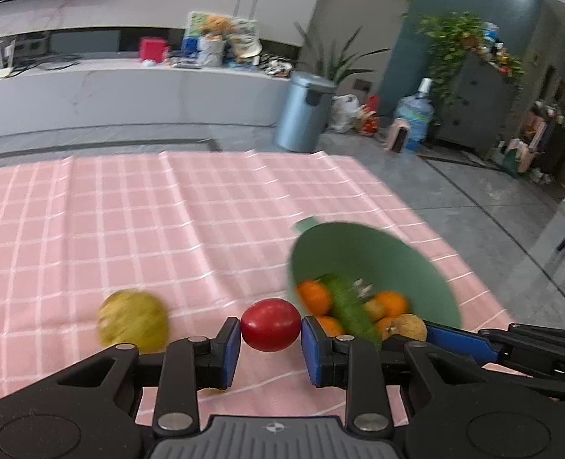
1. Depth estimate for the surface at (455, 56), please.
Roughly 211.0 centimetres from the viewpoint.
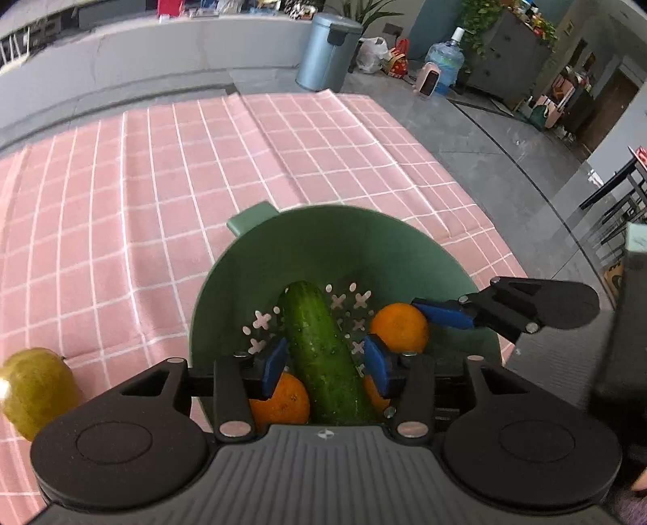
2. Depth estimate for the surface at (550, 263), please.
Roughly 112.8 centimetres from the viewpoint.
